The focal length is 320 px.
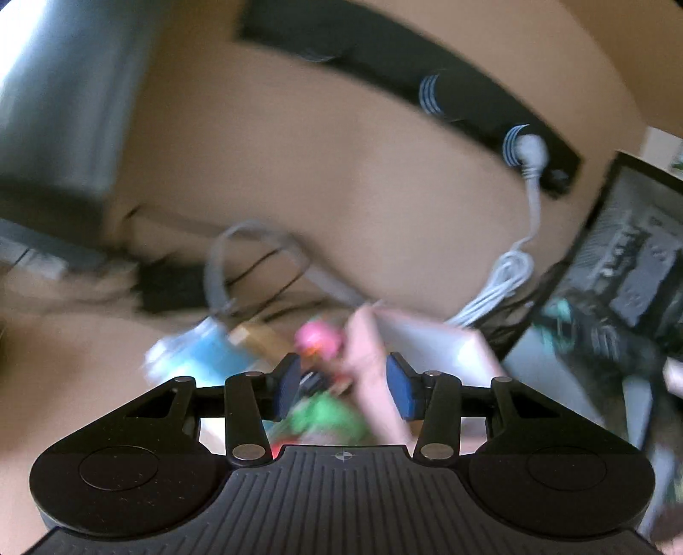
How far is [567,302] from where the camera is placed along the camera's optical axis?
36.7cm

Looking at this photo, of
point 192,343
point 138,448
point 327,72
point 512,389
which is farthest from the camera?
point 327,72

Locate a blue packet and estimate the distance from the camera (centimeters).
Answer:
(205, 354), 24.4 centimeters

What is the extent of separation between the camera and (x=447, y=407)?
0.08 m

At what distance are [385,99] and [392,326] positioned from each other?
0.913 ft

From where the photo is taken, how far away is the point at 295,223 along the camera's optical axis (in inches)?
14.89

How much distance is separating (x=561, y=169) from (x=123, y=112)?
519 millimetres

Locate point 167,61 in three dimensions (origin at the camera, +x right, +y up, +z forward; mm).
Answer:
(-189, 239, 246)

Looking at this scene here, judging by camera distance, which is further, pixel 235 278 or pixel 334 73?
pixel 235 278

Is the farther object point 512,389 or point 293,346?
point 293,346

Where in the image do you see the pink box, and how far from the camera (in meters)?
(444,342), 0.439 meters

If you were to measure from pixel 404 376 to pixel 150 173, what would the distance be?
353mm

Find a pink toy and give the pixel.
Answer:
(320, 340)

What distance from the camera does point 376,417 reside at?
270 mm

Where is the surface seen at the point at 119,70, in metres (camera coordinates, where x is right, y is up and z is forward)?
(-0.159, 0.151, 0.148)

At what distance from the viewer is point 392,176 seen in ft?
1.20

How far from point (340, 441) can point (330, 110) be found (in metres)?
0.32

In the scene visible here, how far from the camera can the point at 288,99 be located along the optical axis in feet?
0.98

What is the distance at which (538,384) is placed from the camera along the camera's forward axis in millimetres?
375

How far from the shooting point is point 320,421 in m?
0.25
